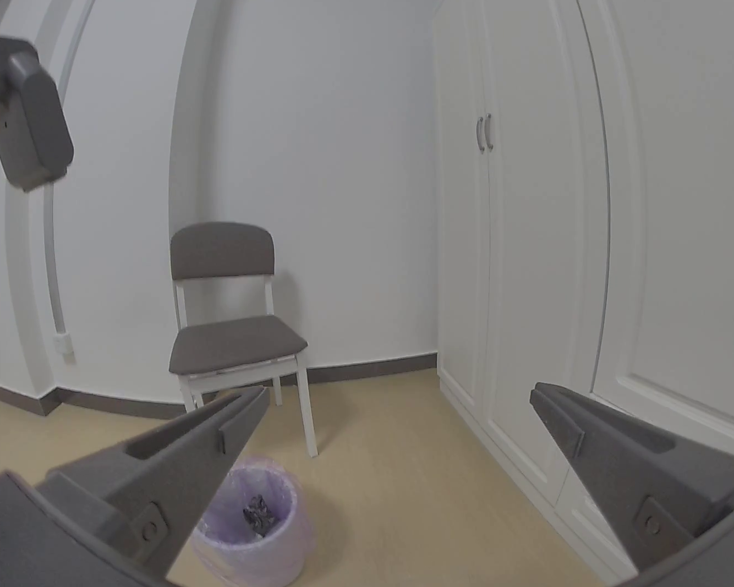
Query: Which is nearest the camera out of pixel column 574, row 87 and pixel column 375, row 300?
Result: pixel column 574, row 87
Query: I need to know: is pixel column 525, row 4 nearer the camera than pixel column 584, row 432 is?
Result: no
Query: Which is closer to the camera if you compare pixel column 498, row 114 and pixel column 401, row 396?
Result: pixel column 498, row 114
